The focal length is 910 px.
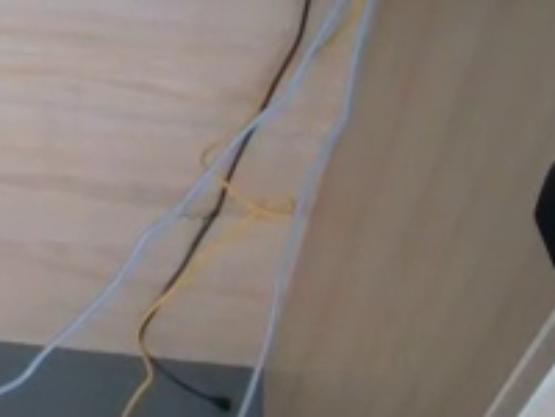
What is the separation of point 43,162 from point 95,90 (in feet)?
0.41

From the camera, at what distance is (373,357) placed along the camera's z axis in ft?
2.49

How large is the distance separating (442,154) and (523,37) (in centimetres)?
12.6

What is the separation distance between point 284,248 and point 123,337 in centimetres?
28.1

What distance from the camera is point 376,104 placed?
819mm

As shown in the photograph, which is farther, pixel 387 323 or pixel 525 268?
pixel 387 323

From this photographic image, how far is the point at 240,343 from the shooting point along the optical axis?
1.23m

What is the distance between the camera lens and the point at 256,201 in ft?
3.47

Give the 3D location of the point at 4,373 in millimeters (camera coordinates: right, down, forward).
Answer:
(-369, 225, 1204)

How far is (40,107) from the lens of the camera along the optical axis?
973 mm

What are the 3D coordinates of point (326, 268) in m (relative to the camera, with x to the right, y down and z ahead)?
(0.046, 0.062, 0.961)

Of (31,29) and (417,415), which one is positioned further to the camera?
(31,29)

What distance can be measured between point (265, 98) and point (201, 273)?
0.899 feet

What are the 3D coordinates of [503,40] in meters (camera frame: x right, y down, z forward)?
(0.130, -0.098, 0.572)

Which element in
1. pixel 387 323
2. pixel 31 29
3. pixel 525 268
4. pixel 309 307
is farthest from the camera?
pixel 309 307

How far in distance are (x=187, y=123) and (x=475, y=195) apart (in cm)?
46.7

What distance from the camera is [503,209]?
54.0 cm

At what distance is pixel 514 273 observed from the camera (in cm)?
51.4

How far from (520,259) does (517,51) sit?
123 millimetres

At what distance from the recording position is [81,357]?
4.067 feet

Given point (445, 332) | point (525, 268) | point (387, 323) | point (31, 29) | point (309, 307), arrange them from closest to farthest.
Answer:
point (525, 268)
point (445, 332)
point (387, 323)
point (31, 29)
point (309, 307)

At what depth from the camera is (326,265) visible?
0.96 meters

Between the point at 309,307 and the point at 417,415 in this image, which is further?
the point at 309,307
